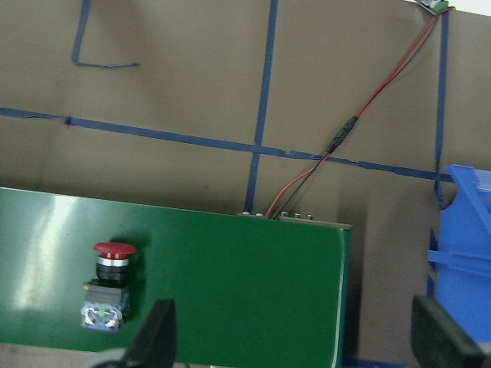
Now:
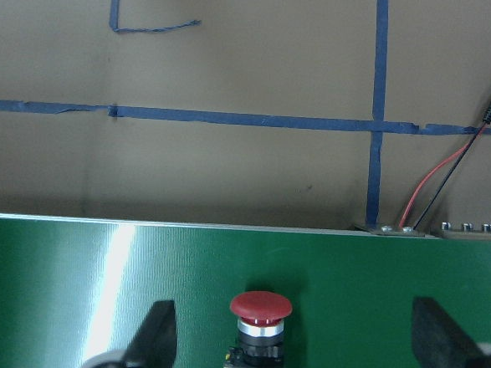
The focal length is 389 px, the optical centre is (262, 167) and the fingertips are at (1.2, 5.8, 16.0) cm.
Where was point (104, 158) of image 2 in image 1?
[57, 153]
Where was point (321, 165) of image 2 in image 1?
[216, 172]
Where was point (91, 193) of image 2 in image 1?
[44, 177]
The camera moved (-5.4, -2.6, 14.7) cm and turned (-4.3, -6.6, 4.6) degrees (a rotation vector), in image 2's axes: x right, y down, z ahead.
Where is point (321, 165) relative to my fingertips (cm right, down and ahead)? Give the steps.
Match in image 1: (216, 172)
Lens distortion: small
Without the rotation = (216, 172) rotated by (4.3, 6.6, -4.6) degrees = (260, 145)
Parallax in x = 260 - 321 = -61 px
Pixels from centre = 260 - 262 = -2 px
Depth = (focal length · move right - pixels from centre · move ahead) / parallax = (389 · (-5.4) - (-2) · 14.7) / (-61) = (-2100.6 - (-29.4)) / (-61) = -2071.2 / (-61) = 34.0 cm
Right of the camera = (x - centre x) · depth / focal length = (321 - 262) · 34.0 / 389 = 5.2 cm
Down from the camera = (y - centre y) · depth / focal length = (165 - 167) · 34.0 / 389 = -0.2 cm
Offset = (right, down, depth) - fingertips = (5.2, -0.2, 34.0) - (1.2, 5.8, 16.0) = (4.0, -6.0, 18.0) cm
Would the fingertips close on that exact spot? no
